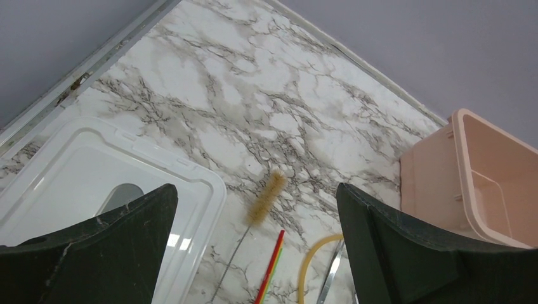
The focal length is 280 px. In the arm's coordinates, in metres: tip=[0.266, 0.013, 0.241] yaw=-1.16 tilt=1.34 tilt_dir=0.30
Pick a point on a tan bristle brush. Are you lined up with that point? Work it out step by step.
Tan bristle brush: at (260, 208)
Going straight down, the gripper lands at: (191, 242)
Gap right in the image ≈ 0.089 m
Gap up in the image ≈ 0.050 m
Image right, in the arm's axes = (cos(yaw), sin(yaw)) = (cos(-1.16), sin(-1.16)) = (0.399, -0.917)
Image up, in the arm's axes = (-sin(yaw), cos(yaw)) = (0.917, 0.399)
Move = gap right * image right + gap up * image up = 0.089 * (0.399, -0.917) + 0.050 * (0.917, 0.399) = (0.081, -0.062) m
Target = tip + move = (0.266, 0.013) + (0.081, -0.062) = (0.347, -0.049) m
Distance to move = sqrt(0.081^2 + (-0.062)^2) = 0.102 m
Lined up (within 0.02 m)? 0.102 >= 0.02, so no
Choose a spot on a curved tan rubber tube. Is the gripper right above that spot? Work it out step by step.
Curved tan rubber tube: at (325, 240)
Going straight down, the gripper lands at: (191, 242)
Gap right in the image ≈ 0.201 m
Gap up in the image ≈ 0.013 m
Image right, in the arm's axes = (cos(yaw), sin(yaw)) = (cos(-1.16), sin(-1.16)) = (0.399, -0.917)
Image up, in the arm's axes = (-sin(yaw), cos(yaw)) = (0.917, 0.399)
Move = gap right * image right + gap up * image up = 0.201 * (0.399, -0.917) + 0.013 * (0.917, 0.399) = (0.092, -0.179) m
Target = tip + move = (0.266, 0.013) + (0.092, -0.179) = (0.358, -0.166) m
Distance to move = sqrt(0.092^2 + (-0.179)^2) = 0.201 m
Lined up (within 0.02 m)? 0.201 >= 0.02, so no
